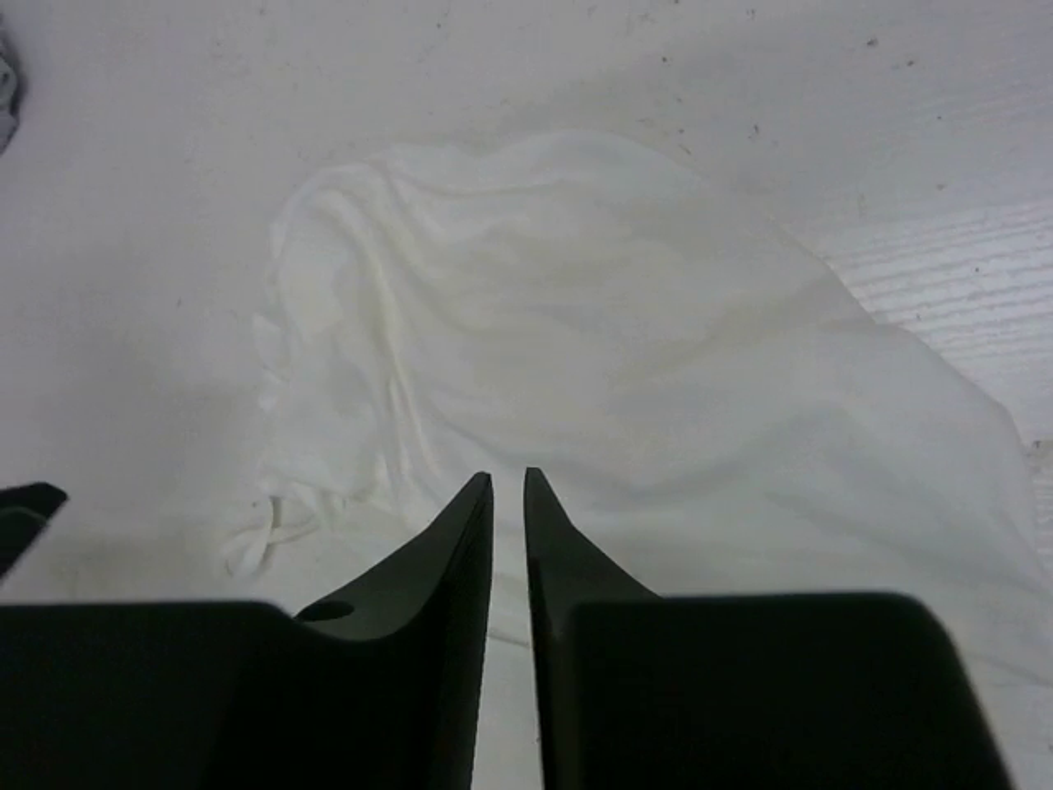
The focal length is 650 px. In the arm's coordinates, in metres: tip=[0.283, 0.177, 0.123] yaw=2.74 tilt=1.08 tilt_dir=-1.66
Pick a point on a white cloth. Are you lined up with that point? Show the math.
White cloth: pixel (550, 303)
Where the gripper would land, going straight down: (657, 481)
Gap right in the image ≈ -0.042 m
Gap up in the image ≈ 0.073 m
Image right, in the arm's axes = (cos(yaw), sin(yaw)) = (cos(2.74), sin(2.74)) = (-0.920, 0.391)
Image up, in the arm's axes = (-sin(yaw), cos(yaw)) = (-0.391, -0.920)
Move = gap right × image right + gap up × image up = -0.042 × (-0.920, 0.391) + 0.073 × (-0.391, -0.920) = (0.010, -0.084) m
Target = tip + move = (0.283, 0.177) + (0.010, -0.084) = (0.293, 0.093) m
Distance to move = √(0.010² + (-0.084)²) = 0.085 m
Lined up (within 0.02 m)? 0.085 ≥ 0.02, so no
